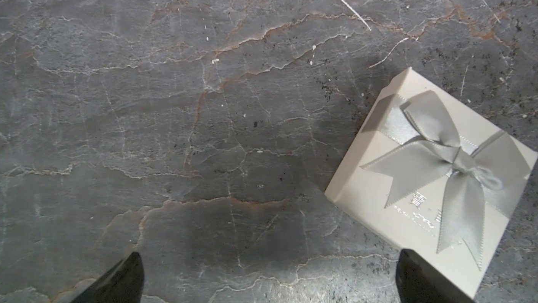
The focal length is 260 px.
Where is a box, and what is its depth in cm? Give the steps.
Location: (407, 223)
Edge pixels: (393, 245), (479, 115)
Span in pixels = sqrt((479 - 393)^2 + (245 - 115)^2) = 156 px
Real span: about 7.3 cm
Depth = focal length * real span / span in pixels = 260 * 7.3 / 156 = 12.2 cm
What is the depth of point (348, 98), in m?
0.16
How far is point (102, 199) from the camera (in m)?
0.15
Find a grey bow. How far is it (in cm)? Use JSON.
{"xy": [491, 170], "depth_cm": 11.9}
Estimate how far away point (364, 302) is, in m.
0.14
